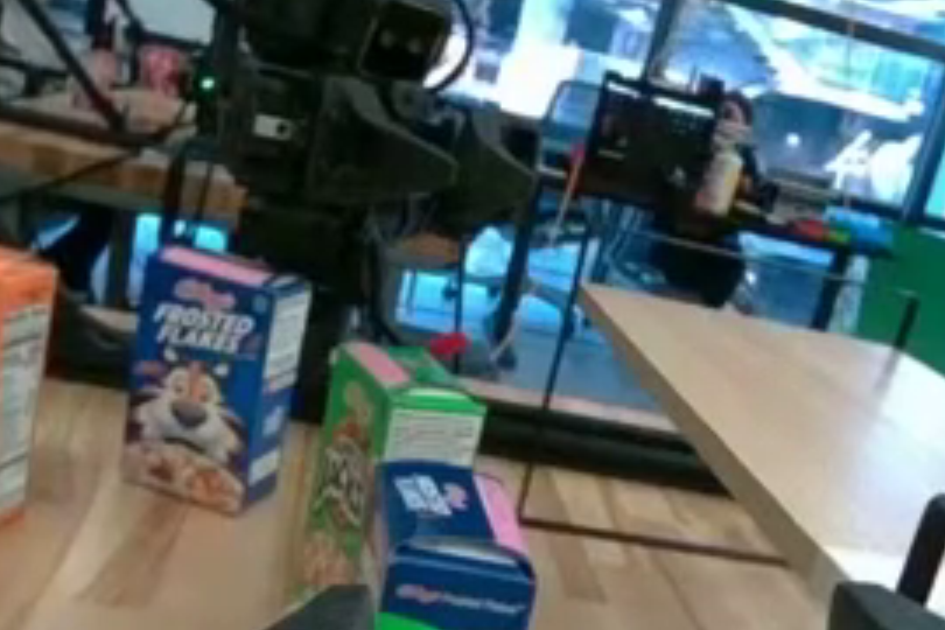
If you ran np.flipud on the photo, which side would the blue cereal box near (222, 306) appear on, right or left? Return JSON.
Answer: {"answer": "left"}
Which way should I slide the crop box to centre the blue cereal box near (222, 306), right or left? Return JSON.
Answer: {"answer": "left"}
